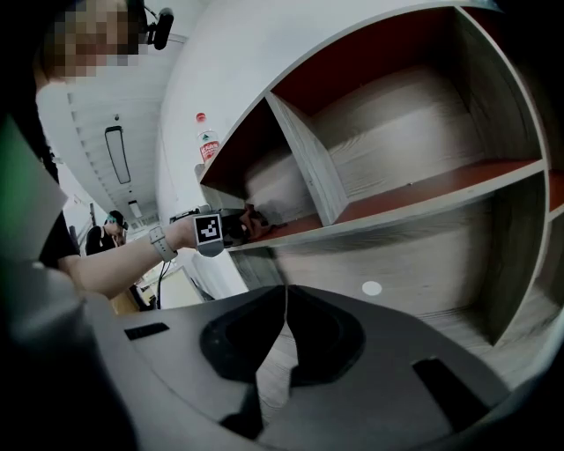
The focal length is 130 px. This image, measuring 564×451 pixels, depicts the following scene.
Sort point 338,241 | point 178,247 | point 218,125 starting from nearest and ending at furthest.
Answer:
point 178,247 < point 338,241 < point 218,125

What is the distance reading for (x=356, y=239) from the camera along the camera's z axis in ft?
0.90

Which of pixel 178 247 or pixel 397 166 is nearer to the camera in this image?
pixel 397 166

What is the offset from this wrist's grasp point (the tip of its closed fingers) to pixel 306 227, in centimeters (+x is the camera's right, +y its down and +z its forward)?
(4.3, -4.5, 10.2)

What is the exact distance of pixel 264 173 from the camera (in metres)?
0.36

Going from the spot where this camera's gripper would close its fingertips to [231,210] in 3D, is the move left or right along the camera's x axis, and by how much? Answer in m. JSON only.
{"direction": "left", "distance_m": 0.130}

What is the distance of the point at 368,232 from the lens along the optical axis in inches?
9.94

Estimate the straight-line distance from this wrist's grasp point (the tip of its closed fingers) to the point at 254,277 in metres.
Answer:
0.34

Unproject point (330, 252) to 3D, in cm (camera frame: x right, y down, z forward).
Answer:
(11.9, 7.5, 32.2)

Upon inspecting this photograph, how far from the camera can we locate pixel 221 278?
3.099 ft

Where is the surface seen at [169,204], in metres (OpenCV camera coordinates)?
(-1.446, -0.227, 1.379)

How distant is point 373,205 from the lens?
162mm

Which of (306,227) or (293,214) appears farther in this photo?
(293,214)

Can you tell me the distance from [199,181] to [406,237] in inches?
20.39

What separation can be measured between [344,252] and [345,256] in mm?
13

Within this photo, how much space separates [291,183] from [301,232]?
0.18 m

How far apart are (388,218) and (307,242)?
24.8 centimetres

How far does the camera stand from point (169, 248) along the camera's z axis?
200mm

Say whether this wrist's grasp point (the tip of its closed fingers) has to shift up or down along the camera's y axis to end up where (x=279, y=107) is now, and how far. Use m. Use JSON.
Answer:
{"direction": "up", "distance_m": 0.207}

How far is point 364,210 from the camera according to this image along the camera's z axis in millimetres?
162

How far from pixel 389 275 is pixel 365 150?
10.83 inches

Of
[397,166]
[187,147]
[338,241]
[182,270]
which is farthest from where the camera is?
[182,270]

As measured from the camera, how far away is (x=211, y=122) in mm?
425

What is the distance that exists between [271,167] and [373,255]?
1.086 ft

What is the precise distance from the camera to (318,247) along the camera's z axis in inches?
13.38

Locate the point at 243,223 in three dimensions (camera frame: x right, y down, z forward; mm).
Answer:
(-102, 2, 331)

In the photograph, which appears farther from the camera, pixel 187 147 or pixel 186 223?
pixel 187 147
